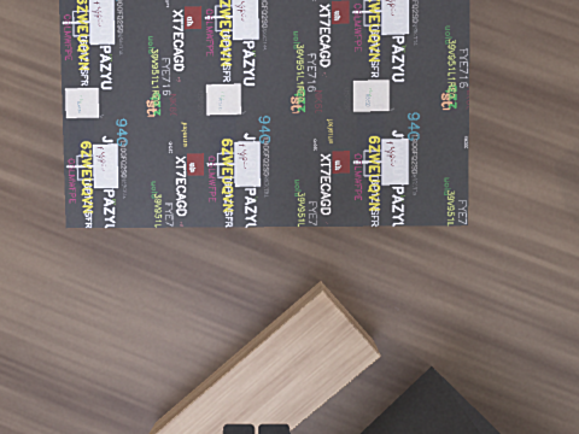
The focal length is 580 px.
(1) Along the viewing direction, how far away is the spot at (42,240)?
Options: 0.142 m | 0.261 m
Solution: 0.261 m
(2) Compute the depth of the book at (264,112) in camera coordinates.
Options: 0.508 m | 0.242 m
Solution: 0.242 m
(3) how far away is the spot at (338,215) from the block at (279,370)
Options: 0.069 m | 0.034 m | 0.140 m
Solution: 0.069 m
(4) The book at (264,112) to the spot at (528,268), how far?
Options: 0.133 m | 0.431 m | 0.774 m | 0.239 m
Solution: 0.133 m
